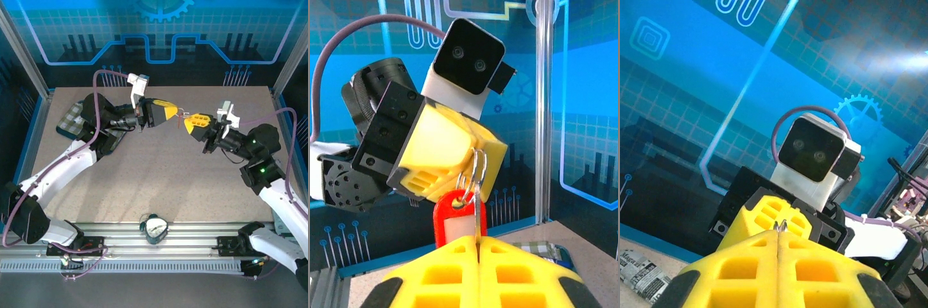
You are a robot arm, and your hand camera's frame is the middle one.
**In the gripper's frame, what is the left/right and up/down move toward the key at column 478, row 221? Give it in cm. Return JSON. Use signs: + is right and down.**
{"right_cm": 0.0, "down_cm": -1.4}

